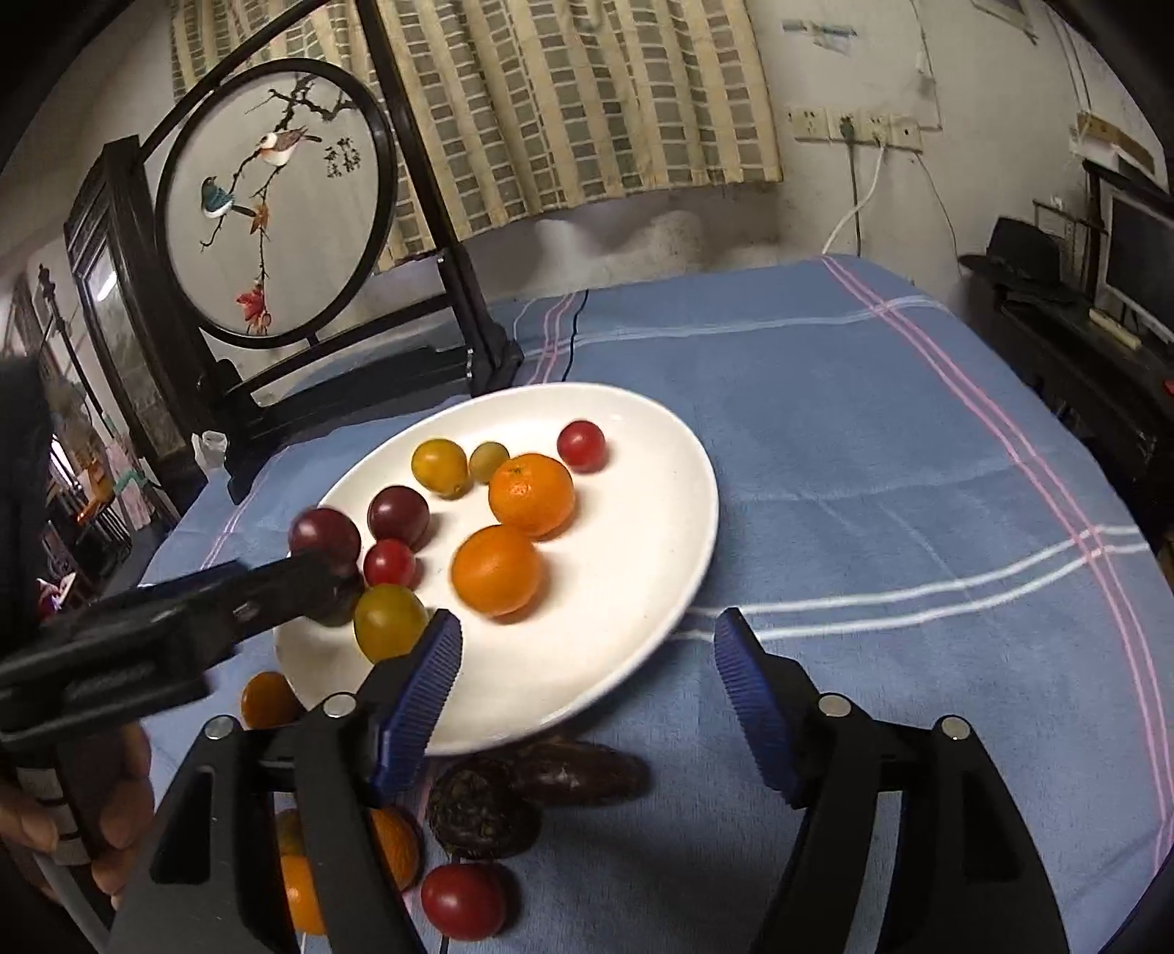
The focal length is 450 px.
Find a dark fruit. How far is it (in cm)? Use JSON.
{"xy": [397, 514], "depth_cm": 24.4}
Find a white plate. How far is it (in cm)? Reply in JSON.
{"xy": [625, 568], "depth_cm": 21.7}
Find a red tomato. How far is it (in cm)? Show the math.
Position in the image: (580, 442)
Endpoints: (567, 425), (598, 468)
Size in the image = √((598 - 567)² + (468 - 425)²) = 53 px
True size ≈ 3.2 cm
Distance from the camera = focal length · true size / size in the image = 450 · 3.2 / 53 = 27.2 cm
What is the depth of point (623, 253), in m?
0.931
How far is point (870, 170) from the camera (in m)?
0.670
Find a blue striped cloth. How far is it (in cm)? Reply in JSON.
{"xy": [919, 538], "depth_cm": 18.3}
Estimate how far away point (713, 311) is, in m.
0.429
